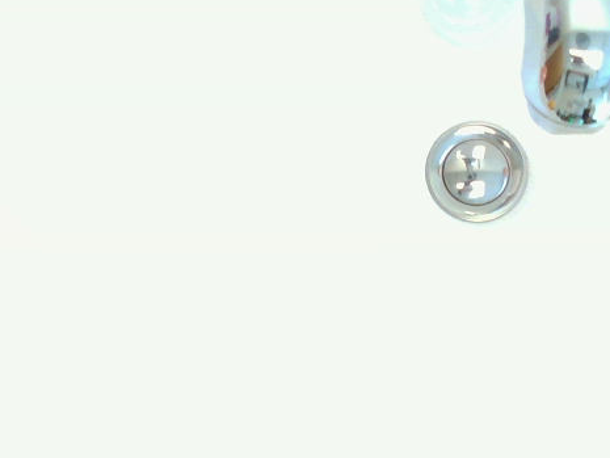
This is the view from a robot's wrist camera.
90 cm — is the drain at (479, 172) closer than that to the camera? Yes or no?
yes
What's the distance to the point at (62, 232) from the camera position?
about 49.5 cm
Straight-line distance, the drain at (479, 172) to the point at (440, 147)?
about 2.8 cm
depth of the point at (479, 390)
about 46.3 cm
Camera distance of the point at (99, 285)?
about 49.0 cm
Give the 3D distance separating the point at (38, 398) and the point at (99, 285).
about 7.6 cm
